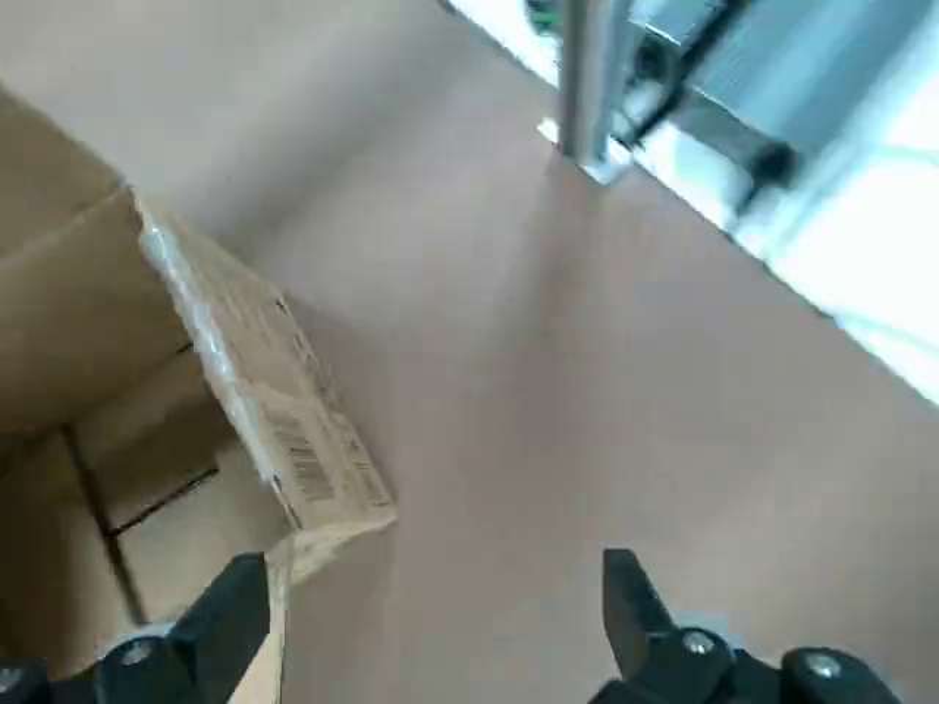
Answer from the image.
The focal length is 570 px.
How far is the box located at (178, 436) beyond where the jaws currently end, along the gripper axis? Answer: 33.8 cm.
Lateral offset direction of the box located at (178, 436) relative to the TCP: left or right? Answer: Left.
